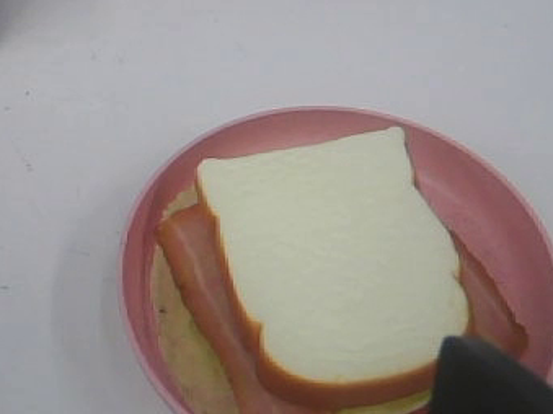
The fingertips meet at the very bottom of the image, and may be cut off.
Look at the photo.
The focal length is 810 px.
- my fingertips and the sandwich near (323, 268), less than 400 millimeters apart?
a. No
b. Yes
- b
